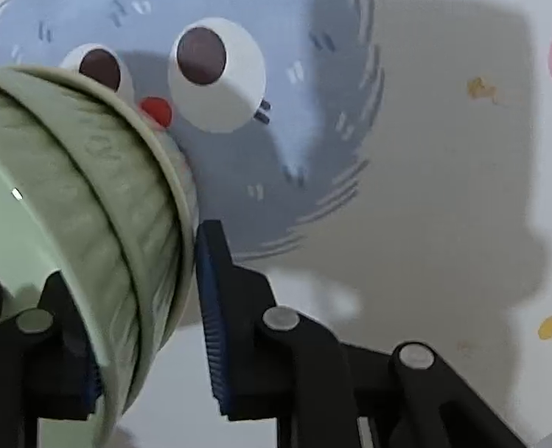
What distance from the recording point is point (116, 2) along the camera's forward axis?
163mm

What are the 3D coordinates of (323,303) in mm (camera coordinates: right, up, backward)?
(21, -34, -194)

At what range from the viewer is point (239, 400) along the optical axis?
74mm

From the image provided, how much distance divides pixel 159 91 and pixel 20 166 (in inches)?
4.63

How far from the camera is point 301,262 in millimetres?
189

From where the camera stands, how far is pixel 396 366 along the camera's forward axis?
79 mm

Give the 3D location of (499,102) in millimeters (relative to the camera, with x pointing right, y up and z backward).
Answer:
(93, 42, -163)

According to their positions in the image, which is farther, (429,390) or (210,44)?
(210,44)

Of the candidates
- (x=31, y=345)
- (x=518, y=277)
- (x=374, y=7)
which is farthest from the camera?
(x=518, y=277)

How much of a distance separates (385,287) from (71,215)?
0.146m

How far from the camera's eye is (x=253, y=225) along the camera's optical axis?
0.611ft

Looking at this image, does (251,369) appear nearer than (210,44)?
Yes

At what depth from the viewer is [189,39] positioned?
0.543 ft

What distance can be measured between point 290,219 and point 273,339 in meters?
0.106

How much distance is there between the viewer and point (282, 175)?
0.587 feet

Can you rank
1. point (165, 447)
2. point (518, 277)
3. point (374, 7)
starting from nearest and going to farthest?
point (374, 7) < point (518, 277) < point (165, 447)

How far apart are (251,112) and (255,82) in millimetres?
12

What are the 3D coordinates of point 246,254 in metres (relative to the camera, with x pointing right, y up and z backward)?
(-0.012, -0.013, -0.190)

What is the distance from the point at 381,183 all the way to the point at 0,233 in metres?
0.142

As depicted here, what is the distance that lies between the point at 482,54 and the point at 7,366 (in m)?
0.181

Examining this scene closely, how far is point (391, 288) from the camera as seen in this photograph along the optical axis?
0.622 feet

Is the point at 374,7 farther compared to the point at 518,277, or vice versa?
the point at 518,277

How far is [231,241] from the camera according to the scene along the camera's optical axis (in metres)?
0.189
